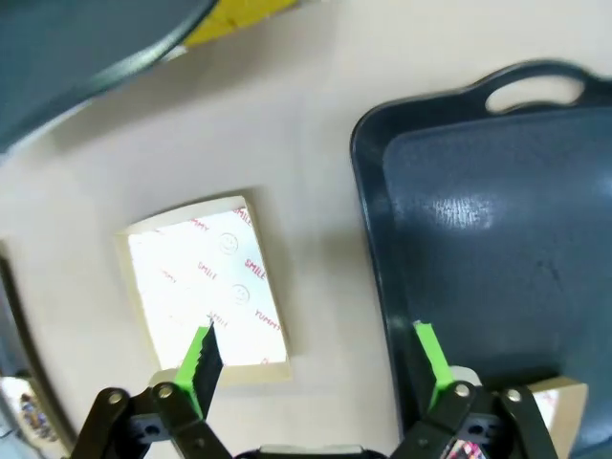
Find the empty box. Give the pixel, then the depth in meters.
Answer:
(206, 287), 0.291 meters

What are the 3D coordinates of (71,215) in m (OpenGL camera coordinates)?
(-0.257, 0.024, -0.316)

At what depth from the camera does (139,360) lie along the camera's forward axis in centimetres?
32.7

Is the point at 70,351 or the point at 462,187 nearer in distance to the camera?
the point at 462,187

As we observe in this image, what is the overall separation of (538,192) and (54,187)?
0.470 metres

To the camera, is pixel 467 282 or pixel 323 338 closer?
pixel 467 282

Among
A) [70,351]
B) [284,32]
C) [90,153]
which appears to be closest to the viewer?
[284,32]

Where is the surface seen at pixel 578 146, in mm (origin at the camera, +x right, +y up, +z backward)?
(205, 69, -200)

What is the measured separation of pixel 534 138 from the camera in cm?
20.7

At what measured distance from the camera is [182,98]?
26.6cm

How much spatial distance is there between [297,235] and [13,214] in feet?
1.303

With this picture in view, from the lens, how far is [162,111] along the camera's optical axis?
0.894ft

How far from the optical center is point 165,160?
0.915ft

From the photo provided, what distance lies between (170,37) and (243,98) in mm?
142

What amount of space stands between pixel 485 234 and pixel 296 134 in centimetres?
15.7

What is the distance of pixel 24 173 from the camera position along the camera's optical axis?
1.082 ft

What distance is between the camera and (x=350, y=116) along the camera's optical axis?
240 mm

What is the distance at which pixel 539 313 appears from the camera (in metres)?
0.227
